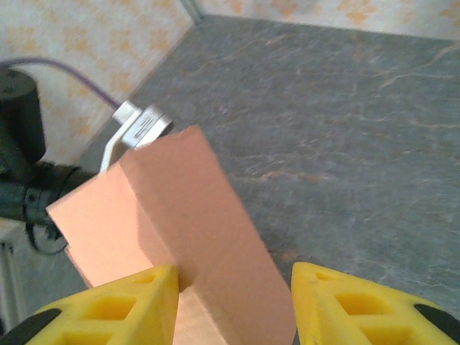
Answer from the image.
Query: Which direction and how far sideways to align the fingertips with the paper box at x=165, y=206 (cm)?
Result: The arm's lateral step to align the jaws with the paper box at x=165, y=206 is 2.3 cm to the left.
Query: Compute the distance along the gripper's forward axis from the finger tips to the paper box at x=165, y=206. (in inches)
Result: The approach depth from the fingertips to the paper box at x=165, y=206 is about 0.5 in.
